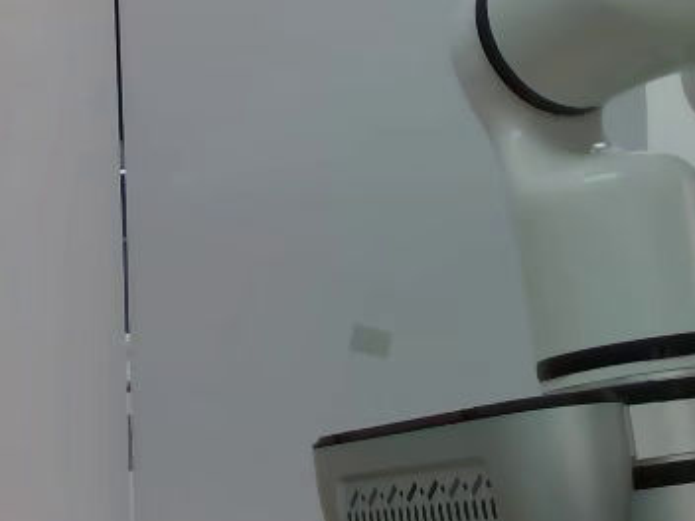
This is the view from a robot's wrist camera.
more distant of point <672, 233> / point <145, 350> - point <145, 350>
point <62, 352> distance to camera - 85 cm
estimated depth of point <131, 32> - 95 cm
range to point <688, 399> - 39 cm
